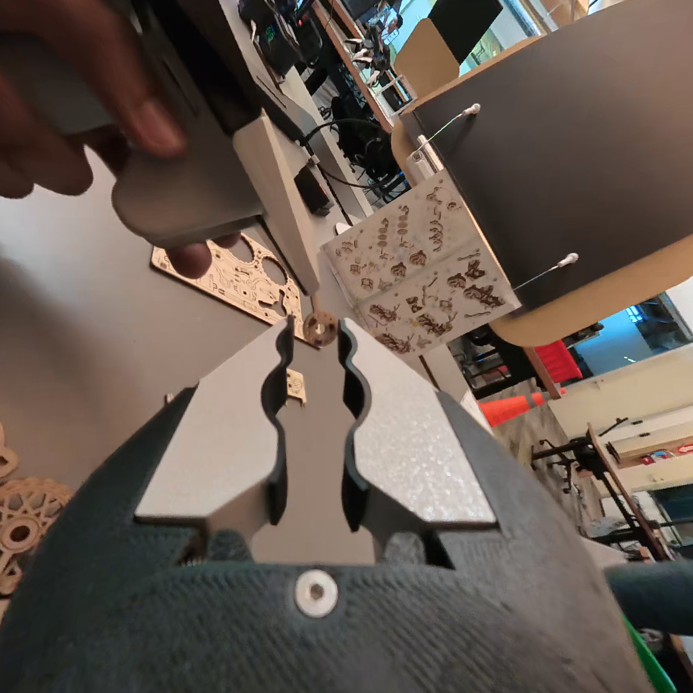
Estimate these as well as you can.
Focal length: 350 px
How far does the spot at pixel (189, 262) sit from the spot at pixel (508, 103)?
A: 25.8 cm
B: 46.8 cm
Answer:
B: 46.8 cm
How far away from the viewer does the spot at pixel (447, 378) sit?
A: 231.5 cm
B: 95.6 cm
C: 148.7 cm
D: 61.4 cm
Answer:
D: 61.4 cm
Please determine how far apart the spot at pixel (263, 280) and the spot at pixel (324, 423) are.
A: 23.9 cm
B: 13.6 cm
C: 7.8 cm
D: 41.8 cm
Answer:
B: 13.6 cm
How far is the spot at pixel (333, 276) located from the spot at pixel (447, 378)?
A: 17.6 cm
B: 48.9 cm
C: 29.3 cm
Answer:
C: 29.3 cm
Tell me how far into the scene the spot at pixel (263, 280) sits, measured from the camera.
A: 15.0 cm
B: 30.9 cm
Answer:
B: 30.9 cm
